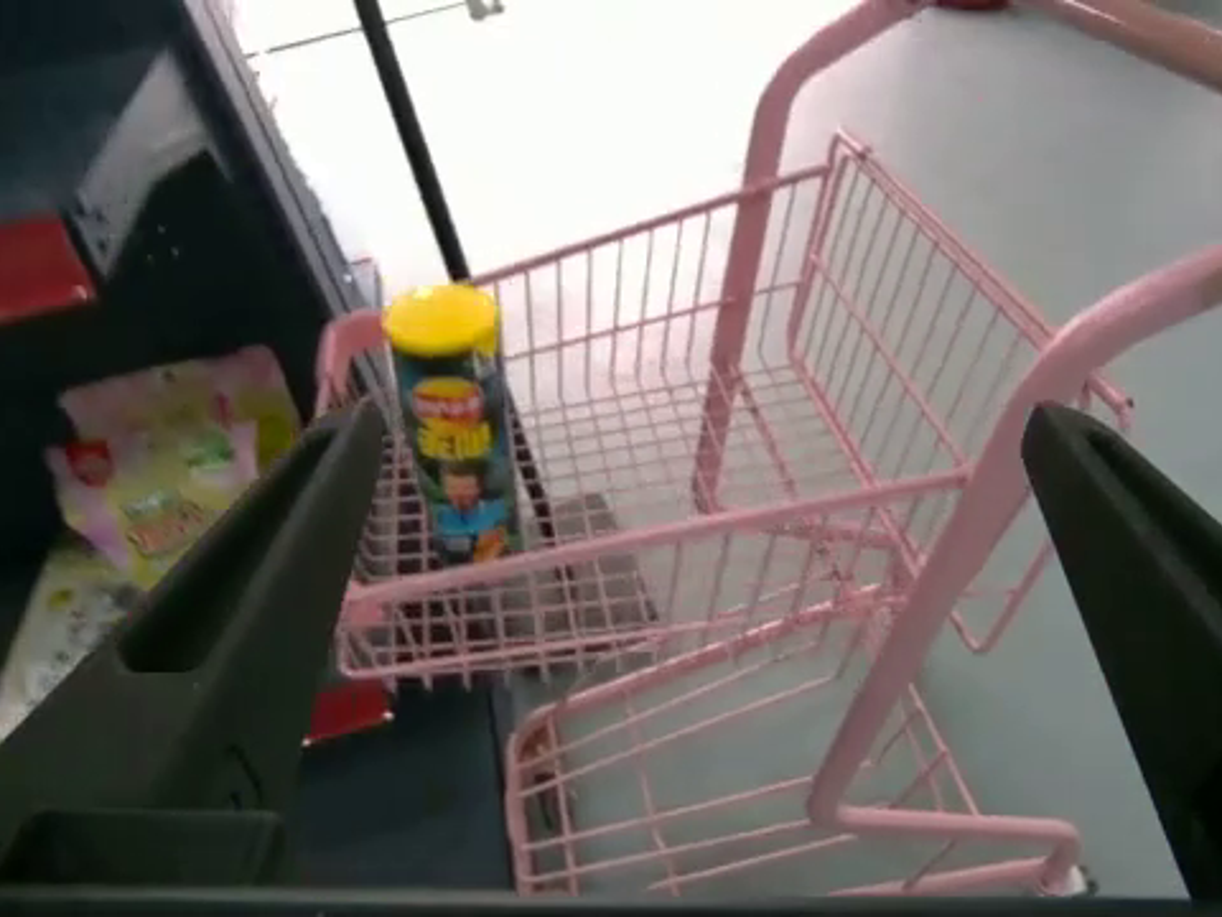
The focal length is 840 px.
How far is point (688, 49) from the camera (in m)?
2.965
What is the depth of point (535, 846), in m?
0.953
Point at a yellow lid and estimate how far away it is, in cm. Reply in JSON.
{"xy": [441, 319], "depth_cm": 49.6}
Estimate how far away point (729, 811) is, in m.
1.039
